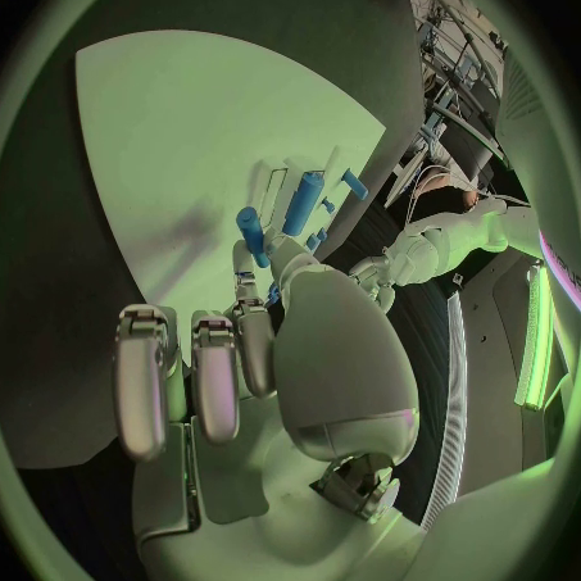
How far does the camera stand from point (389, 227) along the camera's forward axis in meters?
1.870

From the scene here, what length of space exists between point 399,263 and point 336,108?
0.919ft

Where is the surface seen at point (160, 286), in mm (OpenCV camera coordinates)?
(-111, -3, 122)

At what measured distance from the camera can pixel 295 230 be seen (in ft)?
0.628

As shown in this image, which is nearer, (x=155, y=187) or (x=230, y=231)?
(x=155, y=187)

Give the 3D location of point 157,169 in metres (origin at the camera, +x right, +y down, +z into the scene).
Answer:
(-0.071, -0.053, 0.067)

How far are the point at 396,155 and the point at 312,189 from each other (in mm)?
537

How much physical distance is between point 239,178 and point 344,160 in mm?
169

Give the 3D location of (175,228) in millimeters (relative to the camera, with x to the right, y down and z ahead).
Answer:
(-80, -35, 102)

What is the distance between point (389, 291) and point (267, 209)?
334 millimetres

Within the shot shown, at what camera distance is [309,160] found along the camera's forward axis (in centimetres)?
15.9

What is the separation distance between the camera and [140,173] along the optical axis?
60 millimetres

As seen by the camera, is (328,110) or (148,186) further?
(328,110)

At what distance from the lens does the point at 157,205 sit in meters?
0.080

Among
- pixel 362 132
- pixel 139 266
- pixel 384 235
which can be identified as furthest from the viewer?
pixel 384 235

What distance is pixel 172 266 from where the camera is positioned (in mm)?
120

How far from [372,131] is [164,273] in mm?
324

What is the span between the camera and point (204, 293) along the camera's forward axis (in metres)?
0.186

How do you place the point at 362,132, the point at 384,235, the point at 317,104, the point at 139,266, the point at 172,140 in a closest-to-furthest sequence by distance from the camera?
the point at 172,140 → the point at 139,266 → the point at 317,104 → the point at 362,132 → the point at 384,235

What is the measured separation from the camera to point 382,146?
31.2cm

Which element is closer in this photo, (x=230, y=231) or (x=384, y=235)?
(x=230, y=231)

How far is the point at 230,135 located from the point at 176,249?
7.8cm

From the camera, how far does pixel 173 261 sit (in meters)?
0.118
